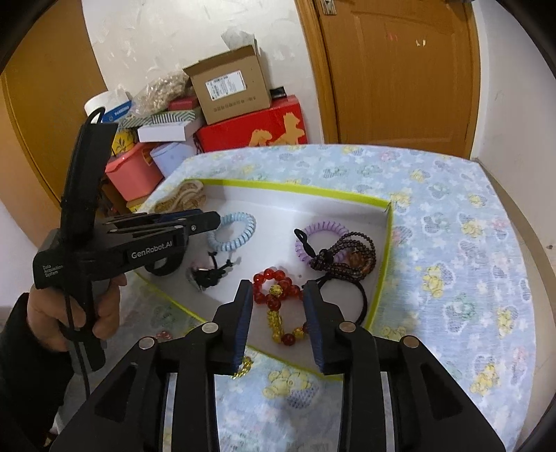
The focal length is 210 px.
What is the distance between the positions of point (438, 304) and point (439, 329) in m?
0.021

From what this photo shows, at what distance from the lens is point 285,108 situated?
25.79 inches

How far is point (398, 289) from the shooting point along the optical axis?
0.488ft

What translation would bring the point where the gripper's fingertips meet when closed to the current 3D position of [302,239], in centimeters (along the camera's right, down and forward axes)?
(2.0, -3.1, 4.5)

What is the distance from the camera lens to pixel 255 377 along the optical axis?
130mm

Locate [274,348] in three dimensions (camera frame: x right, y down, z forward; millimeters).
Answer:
(-2, 85, 141)

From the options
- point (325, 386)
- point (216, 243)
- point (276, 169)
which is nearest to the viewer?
point (325, 386)

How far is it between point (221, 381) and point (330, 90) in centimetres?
94.3

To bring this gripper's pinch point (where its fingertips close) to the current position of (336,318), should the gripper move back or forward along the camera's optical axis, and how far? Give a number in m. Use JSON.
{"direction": "back", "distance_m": 0.048}

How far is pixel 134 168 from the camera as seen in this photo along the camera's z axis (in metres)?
0.675

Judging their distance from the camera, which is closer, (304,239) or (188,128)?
(304,239)

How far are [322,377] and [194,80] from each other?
2.710 ft

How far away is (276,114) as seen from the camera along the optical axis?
671 mm

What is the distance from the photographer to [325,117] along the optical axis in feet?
2.649

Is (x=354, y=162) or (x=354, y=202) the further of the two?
(x=354, y=162)

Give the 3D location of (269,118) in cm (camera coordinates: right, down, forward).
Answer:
(-2.8, -40.8, 67.9)

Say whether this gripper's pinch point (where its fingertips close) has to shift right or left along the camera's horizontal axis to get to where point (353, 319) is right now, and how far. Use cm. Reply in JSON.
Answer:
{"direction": "right", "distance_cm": 5.6}

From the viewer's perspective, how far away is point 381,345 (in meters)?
0.065

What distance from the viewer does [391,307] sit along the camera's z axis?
141mm

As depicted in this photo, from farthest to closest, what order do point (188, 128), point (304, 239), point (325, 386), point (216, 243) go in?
point (188, 128)
point (216, 243)
point (304, 239)
point (325, 386)

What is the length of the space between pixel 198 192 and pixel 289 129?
0.580 metres

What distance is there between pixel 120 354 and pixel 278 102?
847 mm

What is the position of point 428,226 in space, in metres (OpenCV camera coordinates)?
(0.155, -0.006, 0.178)

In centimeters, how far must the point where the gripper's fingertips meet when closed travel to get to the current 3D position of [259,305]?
4.9

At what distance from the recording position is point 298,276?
7.05 inches

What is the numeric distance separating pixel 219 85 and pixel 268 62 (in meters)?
0.240

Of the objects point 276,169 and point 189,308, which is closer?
point 189,308
